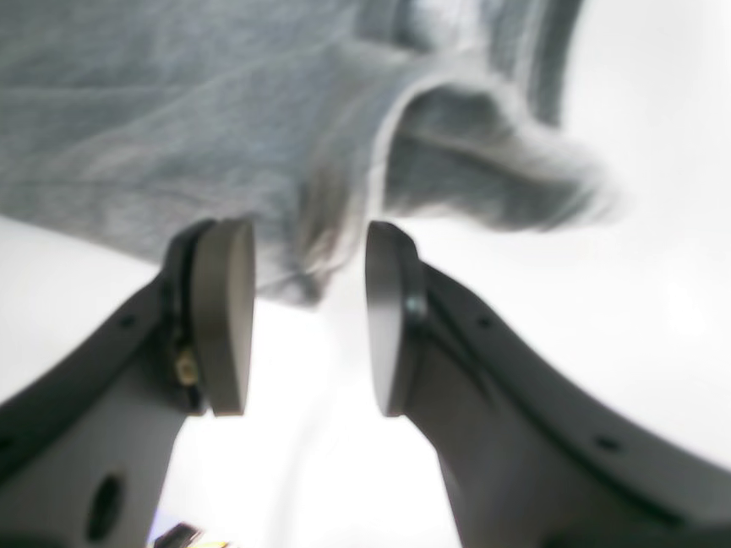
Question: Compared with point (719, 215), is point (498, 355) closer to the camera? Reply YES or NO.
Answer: YES

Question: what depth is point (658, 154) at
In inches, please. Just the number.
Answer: 6.7

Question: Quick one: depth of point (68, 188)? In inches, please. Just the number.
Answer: 8.3

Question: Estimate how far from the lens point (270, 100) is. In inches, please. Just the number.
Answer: 7.6

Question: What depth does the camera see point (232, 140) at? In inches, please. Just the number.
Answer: 7.7

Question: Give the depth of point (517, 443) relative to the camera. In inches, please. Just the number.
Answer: 2.6

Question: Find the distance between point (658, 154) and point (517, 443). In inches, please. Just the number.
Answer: 5.7

